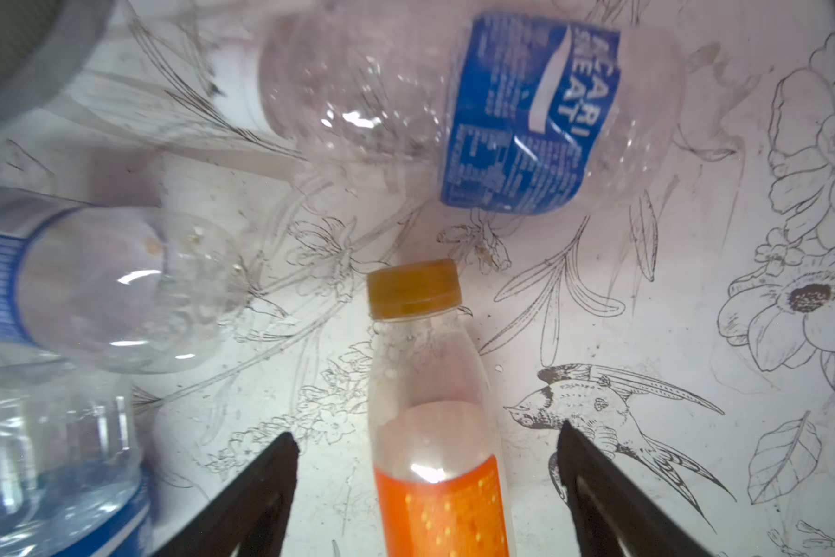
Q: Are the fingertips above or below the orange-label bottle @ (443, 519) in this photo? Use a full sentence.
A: The fingertips appear above the orange-label bottle @ (443, 519) in the photo.
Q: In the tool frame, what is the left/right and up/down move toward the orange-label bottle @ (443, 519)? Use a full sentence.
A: The alignment correction needed for the orange-label bottle @ (443, 519) in the gripper's own frame is 5 mm right and 44 mm down.
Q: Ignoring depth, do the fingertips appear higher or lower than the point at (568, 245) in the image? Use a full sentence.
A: In the image, the fingertips appear lower than the point at (568, 245).
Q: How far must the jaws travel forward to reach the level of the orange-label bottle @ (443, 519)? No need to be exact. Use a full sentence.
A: Measured along the approach axis, the fingertips are short of the orange-label bottle @ (443, 519) by 6 mm.
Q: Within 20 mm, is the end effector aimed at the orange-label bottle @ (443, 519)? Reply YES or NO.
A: NO
